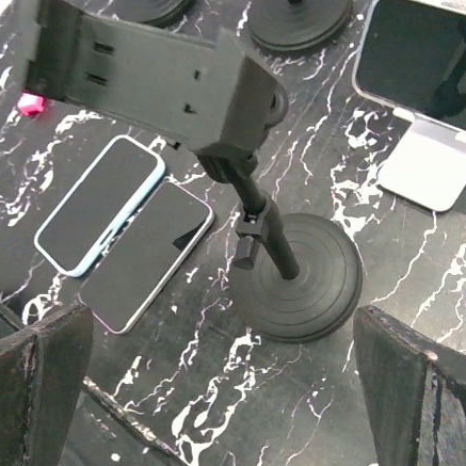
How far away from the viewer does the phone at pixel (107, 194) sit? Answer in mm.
The phone at pixel (107, 194) sits about 480 millimeters away.
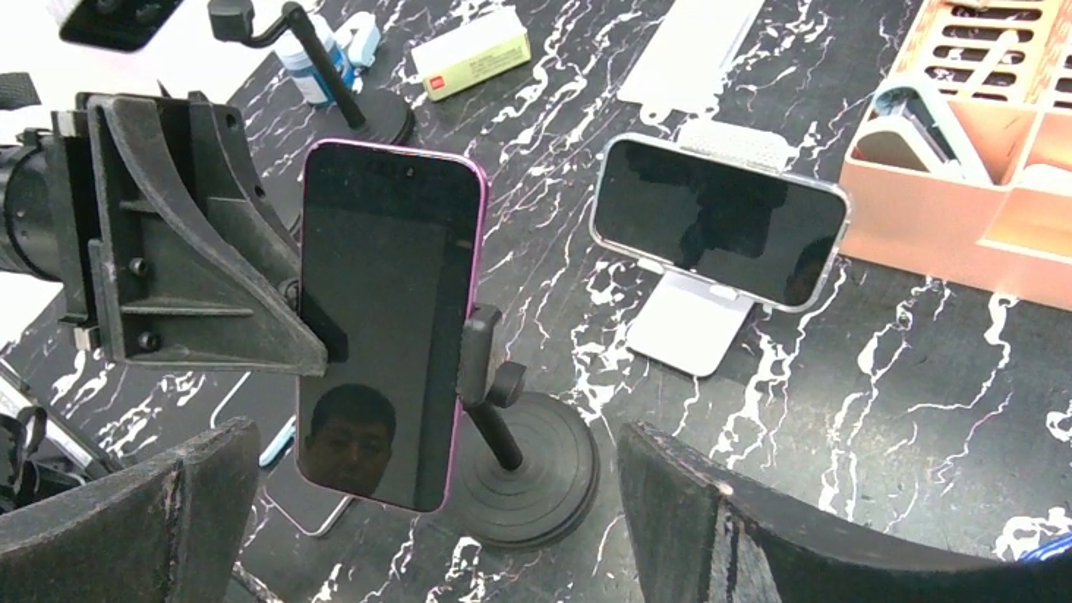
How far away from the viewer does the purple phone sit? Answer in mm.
The purple phone sits about 231 millimeters away.
